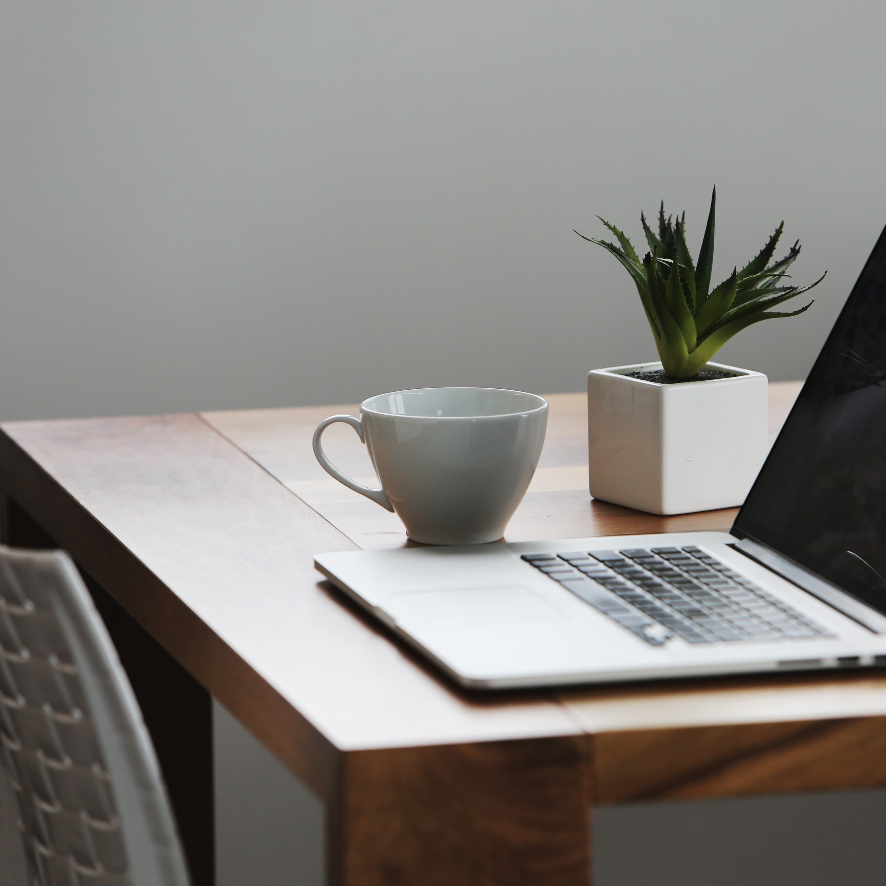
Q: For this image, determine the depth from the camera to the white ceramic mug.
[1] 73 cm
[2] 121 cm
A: [2] 121 cm
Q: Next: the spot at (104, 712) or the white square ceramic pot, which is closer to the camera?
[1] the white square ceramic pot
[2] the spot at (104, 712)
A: [2] the spot at (104, 712)
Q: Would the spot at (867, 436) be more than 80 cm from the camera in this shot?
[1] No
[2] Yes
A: [2] Yes
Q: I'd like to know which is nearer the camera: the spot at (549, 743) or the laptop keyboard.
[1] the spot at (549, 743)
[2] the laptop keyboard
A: [1] the spot at (549, 743)
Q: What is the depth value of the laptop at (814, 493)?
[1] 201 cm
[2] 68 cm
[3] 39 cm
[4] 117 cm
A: [4] 117 cm
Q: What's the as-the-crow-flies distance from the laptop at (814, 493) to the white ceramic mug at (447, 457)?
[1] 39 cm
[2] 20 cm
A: [2] 20 cm
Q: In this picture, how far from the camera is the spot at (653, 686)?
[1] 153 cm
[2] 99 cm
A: [2] 99 cm
